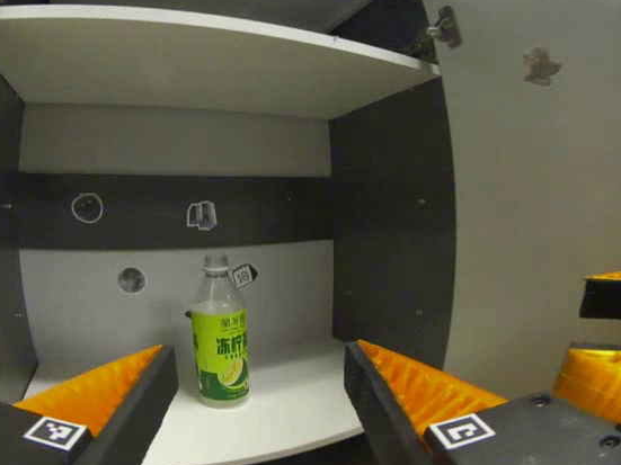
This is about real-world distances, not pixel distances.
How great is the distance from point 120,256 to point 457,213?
0.438m

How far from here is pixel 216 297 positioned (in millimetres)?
370

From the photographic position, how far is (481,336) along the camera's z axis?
35.3 cm

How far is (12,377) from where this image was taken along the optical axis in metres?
0.278

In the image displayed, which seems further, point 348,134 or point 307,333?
point 307,333

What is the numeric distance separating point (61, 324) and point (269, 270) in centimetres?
34.0

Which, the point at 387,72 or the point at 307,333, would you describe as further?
the point at 307,333

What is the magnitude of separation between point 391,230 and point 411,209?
0.052 meters

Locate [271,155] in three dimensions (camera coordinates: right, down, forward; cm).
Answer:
(-6.2, -13.7, 55.5)

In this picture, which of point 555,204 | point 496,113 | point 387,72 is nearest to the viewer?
point 555,204

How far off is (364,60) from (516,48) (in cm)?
16.5

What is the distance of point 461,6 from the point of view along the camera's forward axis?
0.306m

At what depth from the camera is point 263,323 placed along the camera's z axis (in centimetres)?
58.0

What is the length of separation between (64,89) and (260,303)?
0.462 m

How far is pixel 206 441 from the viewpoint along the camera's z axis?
1.054 ft

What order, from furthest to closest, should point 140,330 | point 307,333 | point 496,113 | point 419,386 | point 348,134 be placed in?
1. point 307,333
2. point 348,134
3. point 140,330
4. point 496,113
5. point 419,386

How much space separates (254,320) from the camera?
1.875 ft

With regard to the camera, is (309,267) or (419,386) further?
(309,267)

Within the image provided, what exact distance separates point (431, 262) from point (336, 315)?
0.864 ft

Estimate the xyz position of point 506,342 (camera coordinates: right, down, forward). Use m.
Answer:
(0.206, 0.137, 0.322)

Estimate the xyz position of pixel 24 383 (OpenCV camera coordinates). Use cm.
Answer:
(-34.3, 24.2, 31.3)

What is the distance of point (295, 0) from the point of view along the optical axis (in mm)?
428

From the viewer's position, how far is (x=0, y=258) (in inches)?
11.91
